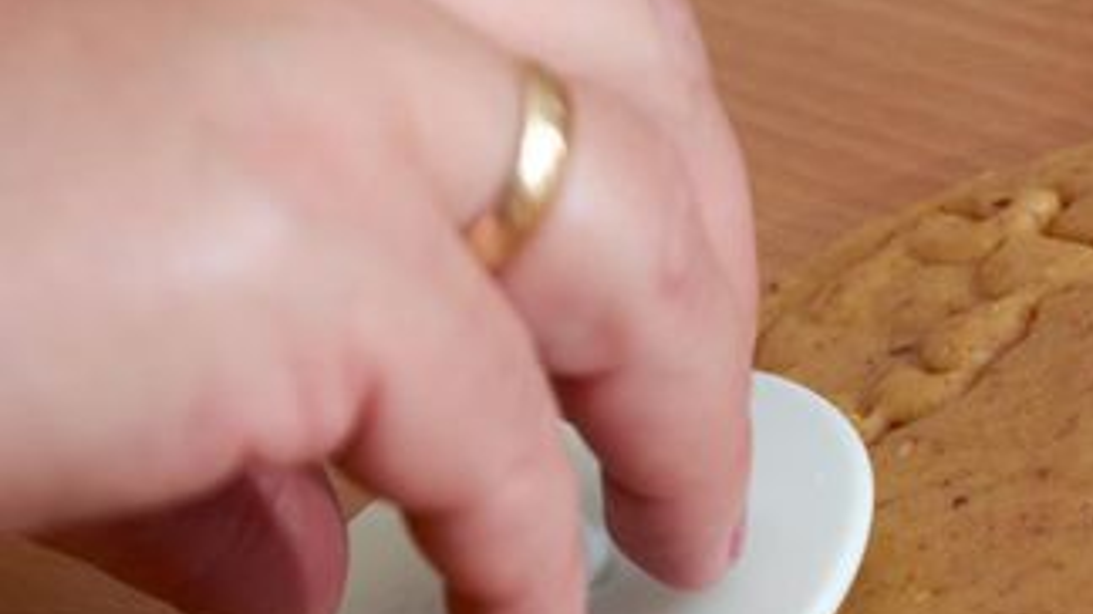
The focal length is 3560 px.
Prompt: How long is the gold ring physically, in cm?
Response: About 1.9cm

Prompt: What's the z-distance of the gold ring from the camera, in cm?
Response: About 33.8cm

